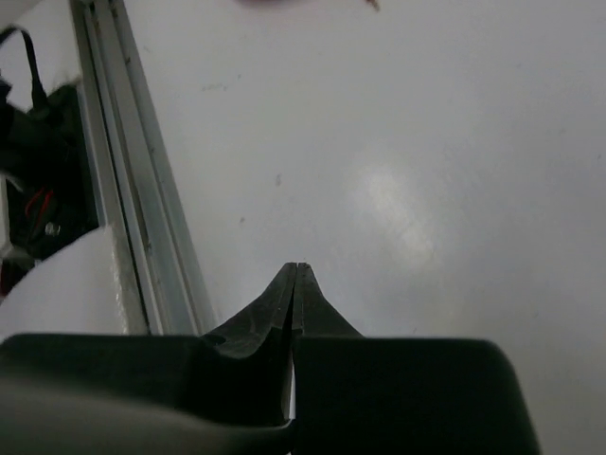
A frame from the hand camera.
Q1. please estimate depth for the spot at 256,32
(in centimeters)
A1. 34.3 cm

Q2. So how far away from us is the spot at 259,97 in this picture, in centimeters?
A2. 31.4 cm

Q3. The metal rail at 133,190 is how far from the camera, in centimeters?
A3. 34.0 cm

Q4. Please estimate how far the spot at 262,155 lies from the metal rail at 133,190. (in centimeters)
A4. 13.6 cm

Q5. Tell me the distance between the camera and the spot at 261,190. (in centimeters)
A5. 28.2 cm

Q6. From the camera, how far is the spot at 262,155, in centimeters?
A6. 29.3 cm

Q7. How far is the spot at 499,323 to the spot at 261,190, in centimeters?
A7. 18.1 cm

